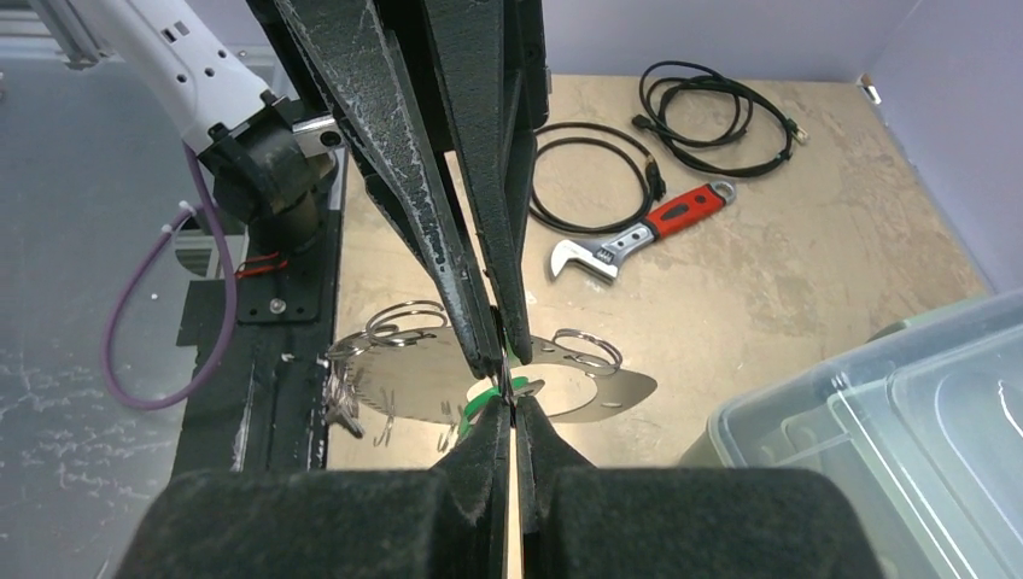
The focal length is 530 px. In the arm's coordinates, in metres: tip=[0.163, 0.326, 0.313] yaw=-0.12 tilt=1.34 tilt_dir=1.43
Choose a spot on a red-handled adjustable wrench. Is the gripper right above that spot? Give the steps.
Red-handled adjustable wrench: pixel (598, 253)
Where the gripper would land: (514, 389)
Error right in the picture ≈ 0.115 m
Error up in the picture ≈ 0.255 m
Picture right, in the arm's axes = (cos(yaw), sin(yaw)) = (cos(-0.12), sin(-0.12)) = (0.993, -0.120)
Picture up, in the arm's axes = (-sin(yaw), cos(yaw)) = (0.120, 0.993)
Move = error right × picture right + error up × picture up = 0.115 × (0.993, -0.120) + 0.255 × (0.120, 0.993) = (0.145, 0.239) m
Goal = tip + move = (0.163, 0.326) + (0.145, 0.239) = (0.308, 0.565) m
Length of the move = √(0.145² + 0.239²) = 0.280 m
Lined up (within 0.02 m)? 0.280 ≥ 0.02, so no
